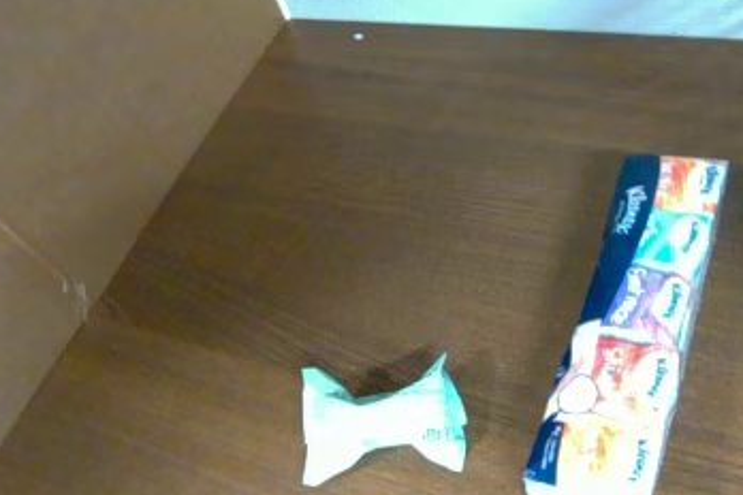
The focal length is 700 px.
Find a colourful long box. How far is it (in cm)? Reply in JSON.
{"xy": [592, 470], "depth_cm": 40.5}
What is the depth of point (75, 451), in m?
0.580
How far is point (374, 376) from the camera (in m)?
0.541
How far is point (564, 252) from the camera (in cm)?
55.3
